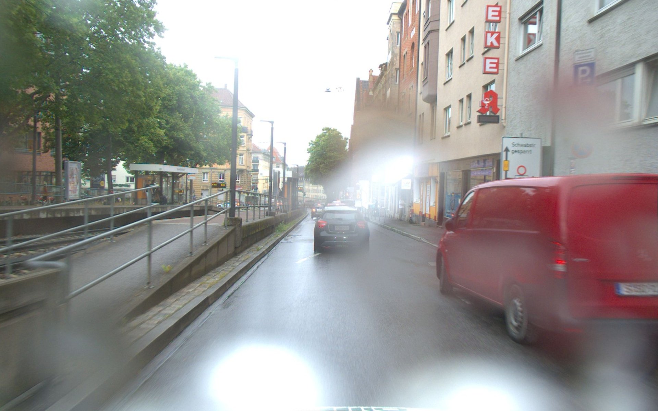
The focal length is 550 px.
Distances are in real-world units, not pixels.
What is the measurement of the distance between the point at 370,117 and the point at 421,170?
146ft

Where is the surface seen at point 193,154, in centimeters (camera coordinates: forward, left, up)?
(6319, 1604, 516)

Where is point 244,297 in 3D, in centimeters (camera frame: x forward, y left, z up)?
(869, 142, -142)

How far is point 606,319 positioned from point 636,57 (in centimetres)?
896

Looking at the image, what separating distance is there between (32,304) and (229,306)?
429 cm

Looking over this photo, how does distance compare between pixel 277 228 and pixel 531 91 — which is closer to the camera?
pixel 531 91

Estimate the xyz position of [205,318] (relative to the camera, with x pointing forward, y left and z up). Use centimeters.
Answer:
(704, 164, -141)

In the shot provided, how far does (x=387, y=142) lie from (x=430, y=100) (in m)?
19.0

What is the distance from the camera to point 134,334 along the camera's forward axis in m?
5.58

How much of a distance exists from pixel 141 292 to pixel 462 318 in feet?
13.5

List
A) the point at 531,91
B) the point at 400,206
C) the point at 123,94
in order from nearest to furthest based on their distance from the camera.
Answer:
the point at 531,91
the point at 123,94
the point at 400,206

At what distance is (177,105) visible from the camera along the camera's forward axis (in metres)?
61.5

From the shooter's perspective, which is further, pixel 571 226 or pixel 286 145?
pixel 286 145

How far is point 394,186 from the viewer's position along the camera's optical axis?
5122 centimetres

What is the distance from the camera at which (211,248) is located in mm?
10631

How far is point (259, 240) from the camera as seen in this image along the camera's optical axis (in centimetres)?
1893

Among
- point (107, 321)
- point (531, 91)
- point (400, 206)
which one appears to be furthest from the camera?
point (400, 206)

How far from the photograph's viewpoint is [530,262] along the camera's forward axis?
5992 mm

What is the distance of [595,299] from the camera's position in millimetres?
5368

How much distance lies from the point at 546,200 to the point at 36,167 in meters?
58.3

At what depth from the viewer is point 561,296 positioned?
17.8ft

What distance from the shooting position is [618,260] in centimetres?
536

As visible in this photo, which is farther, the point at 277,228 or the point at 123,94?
the point at 123,94
